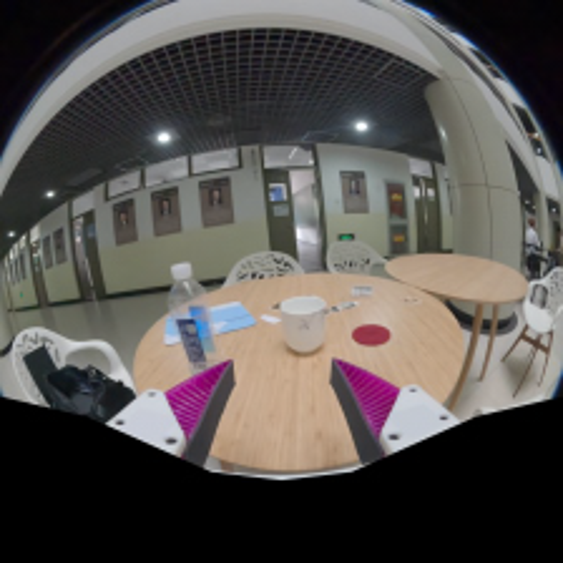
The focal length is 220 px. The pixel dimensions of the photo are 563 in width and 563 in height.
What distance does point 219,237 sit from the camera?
3.943m

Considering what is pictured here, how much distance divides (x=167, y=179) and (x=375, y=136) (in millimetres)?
4012

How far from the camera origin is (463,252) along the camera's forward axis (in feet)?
5.288

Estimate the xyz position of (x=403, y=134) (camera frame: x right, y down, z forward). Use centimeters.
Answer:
(218.2, -262.7, 280.4)

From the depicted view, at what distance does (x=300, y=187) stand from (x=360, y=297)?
3.901 m

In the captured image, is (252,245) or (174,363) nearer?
(174,363)

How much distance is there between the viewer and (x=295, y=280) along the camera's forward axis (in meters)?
0.968

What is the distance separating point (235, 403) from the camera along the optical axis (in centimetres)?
29.8

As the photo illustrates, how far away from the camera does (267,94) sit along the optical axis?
1748 millimetres

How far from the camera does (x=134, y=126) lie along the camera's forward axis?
63.27 inches

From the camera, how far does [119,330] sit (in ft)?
7.839

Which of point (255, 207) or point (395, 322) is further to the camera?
point (255, 207)

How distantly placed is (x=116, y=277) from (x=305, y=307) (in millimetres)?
4841

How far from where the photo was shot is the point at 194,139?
8.760ft

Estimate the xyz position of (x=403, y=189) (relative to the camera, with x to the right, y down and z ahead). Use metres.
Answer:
(2.822, -2.112, 4.224)

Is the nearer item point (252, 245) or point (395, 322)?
point (395, 322)

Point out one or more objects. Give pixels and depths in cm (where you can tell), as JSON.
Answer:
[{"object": "red coaster", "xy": [370, 333], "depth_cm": 46.0}, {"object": "clear plastic water bottle", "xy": [187, 312]}, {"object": "round wooden table", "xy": [277, 403], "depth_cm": 29.4}, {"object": "black bag", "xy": [71, 388]}, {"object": "white cup", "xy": [302, 322], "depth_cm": 38.5}, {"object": "blue cloth", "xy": [222, 322], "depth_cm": 59.3}]

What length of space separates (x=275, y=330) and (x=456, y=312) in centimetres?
211.7
